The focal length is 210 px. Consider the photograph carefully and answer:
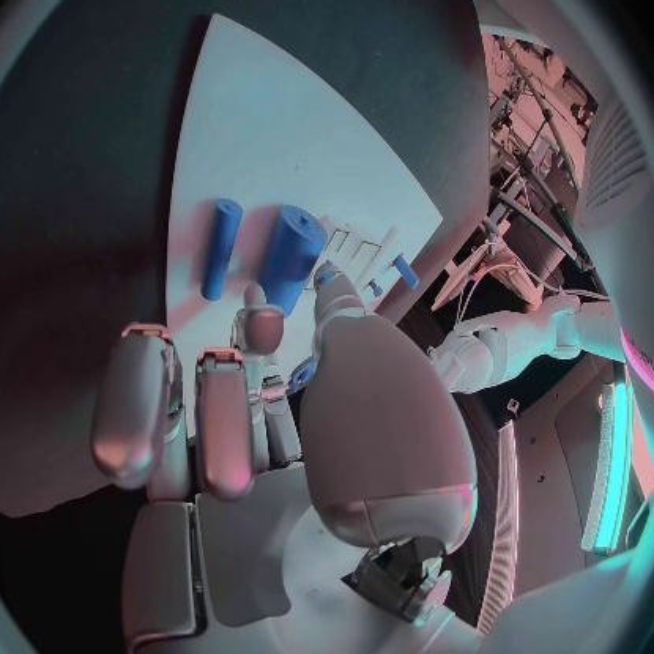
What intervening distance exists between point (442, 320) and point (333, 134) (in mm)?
2565

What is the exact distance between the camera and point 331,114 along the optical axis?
0.101 metres

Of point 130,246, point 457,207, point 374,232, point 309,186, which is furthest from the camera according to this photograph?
point 457,207

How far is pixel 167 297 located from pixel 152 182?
0.061m

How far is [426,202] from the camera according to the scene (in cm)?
25.1

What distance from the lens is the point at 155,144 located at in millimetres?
59

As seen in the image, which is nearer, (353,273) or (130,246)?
(130,246)

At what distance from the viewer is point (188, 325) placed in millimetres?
137

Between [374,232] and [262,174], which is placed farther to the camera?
[374,232]

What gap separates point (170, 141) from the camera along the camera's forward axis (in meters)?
0.063

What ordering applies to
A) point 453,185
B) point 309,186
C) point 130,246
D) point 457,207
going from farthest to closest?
1. point 457,207
2. point 453,185
3. point 309,186
4. point 130,246

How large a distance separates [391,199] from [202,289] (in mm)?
182

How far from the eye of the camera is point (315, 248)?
0.396 feet

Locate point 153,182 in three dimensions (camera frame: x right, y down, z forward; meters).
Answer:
(-0.076, -0.055, 0.068)

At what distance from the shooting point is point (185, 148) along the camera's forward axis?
0.068 m

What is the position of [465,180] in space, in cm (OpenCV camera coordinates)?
(23.4, -19.6, 28.8)

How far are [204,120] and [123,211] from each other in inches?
1.98

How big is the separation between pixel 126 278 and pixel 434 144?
10.73 inches

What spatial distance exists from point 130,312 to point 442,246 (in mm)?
554

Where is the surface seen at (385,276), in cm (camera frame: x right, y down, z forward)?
(8.9, -6.1, 31.8)

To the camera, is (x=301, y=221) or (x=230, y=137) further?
(x=301, y=221)

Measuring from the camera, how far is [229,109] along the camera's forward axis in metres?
0.069

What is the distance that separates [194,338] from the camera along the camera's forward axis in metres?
0.150
